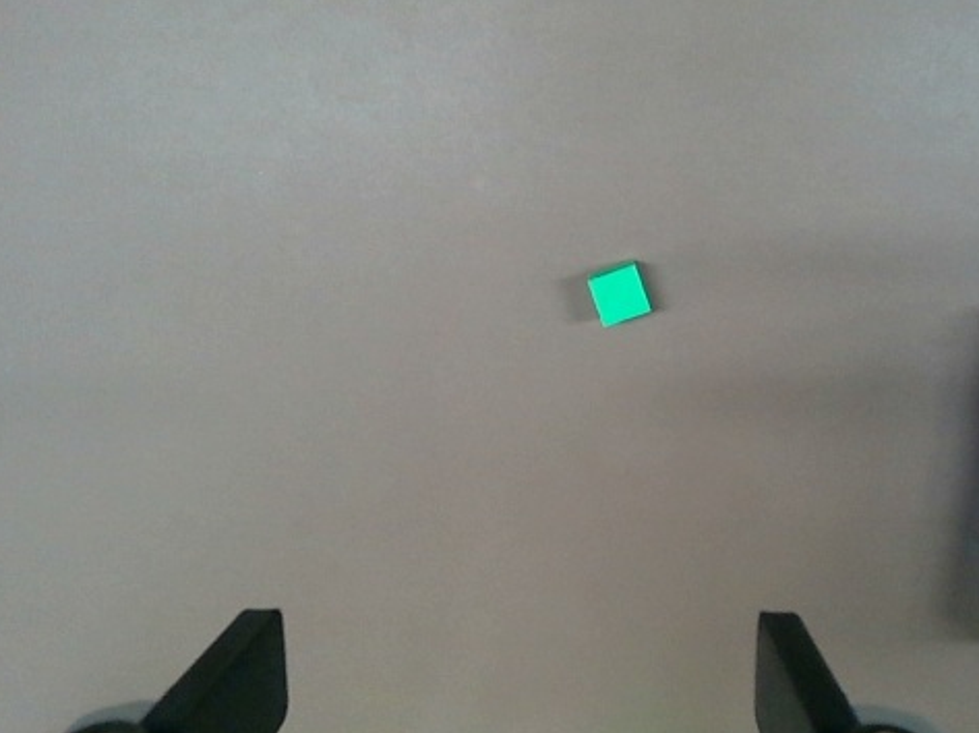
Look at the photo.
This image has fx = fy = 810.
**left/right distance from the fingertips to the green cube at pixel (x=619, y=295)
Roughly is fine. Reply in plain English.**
Measured left/right from the fingertips, the green cube at pixel (x=619, y=295) sits 4 centimeters to the right.

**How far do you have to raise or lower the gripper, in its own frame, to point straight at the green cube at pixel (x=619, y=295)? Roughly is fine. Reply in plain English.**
For the arm to point straight at the green cube at pixel (x=619, y=295), its up/down shift in gripper coordinates is 7 centimeters up.

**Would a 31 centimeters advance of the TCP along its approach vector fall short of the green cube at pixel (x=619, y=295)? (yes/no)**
Yes

